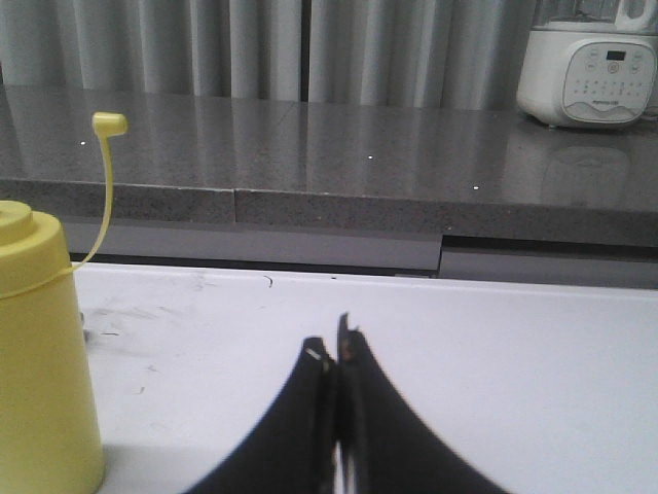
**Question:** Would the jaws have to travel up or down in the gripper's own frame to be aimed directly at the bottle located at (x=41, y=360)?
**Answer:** down

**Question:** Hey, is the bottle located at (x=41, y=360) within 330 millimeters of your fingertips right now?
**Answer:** yes

